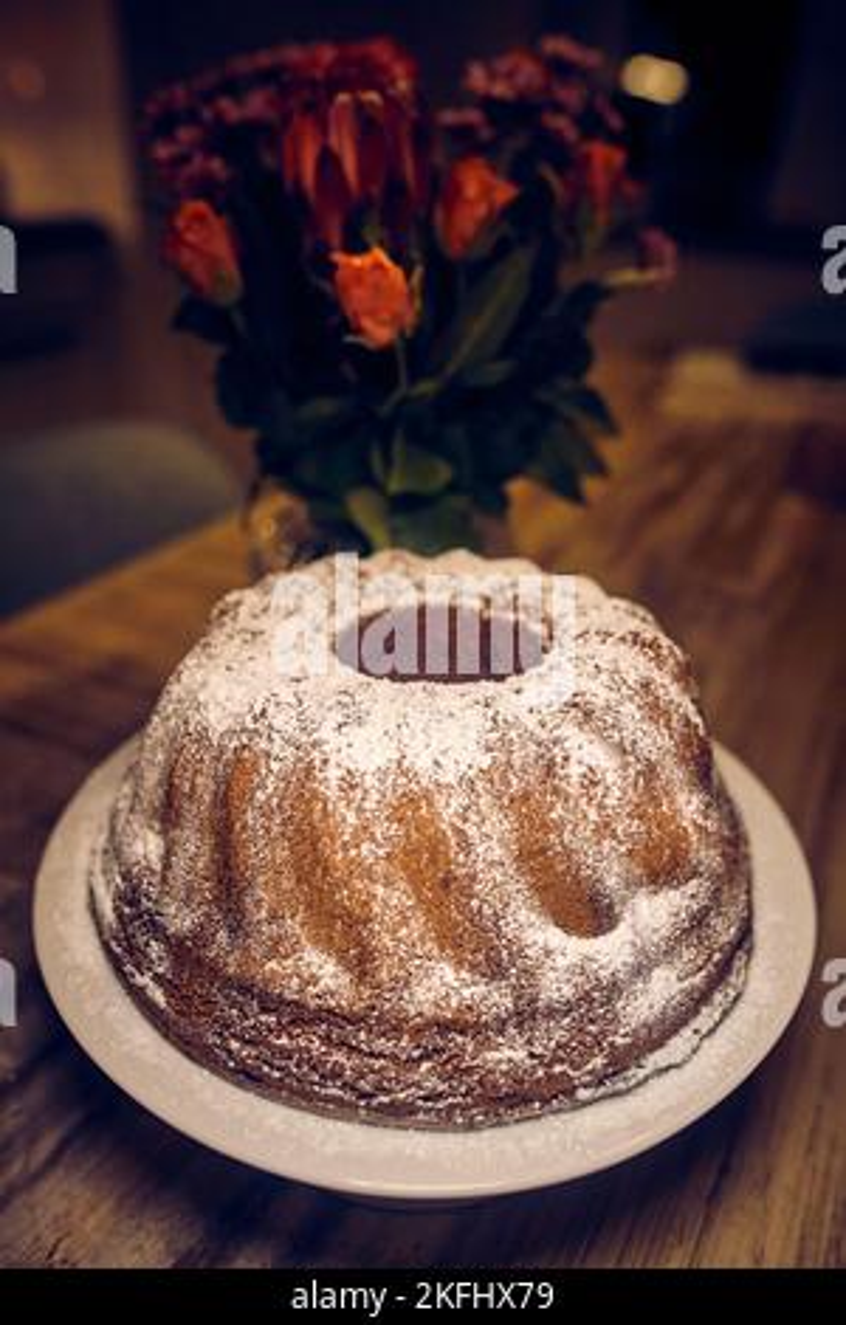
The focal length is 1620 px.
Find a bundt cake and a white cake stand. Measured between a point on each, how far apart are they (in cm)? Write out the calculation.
Bundt cake: at (430, 847), depth ≈ 66.1 cm
White cake stand: at (401, 1145), depth ≈ 63.2 cm
Gap across the image ≈ 11.4 cm
Depth gap = 66.1 − 63.2 = 2.9 cm
Straight-line distance = √(gap across the image² + depth gap²) = √(11.4² + 2.9²) = 11.8 cm
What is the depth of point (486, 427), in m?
0.825
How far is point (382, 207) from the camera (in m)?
0.748
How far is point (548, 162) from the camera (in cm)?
81.1
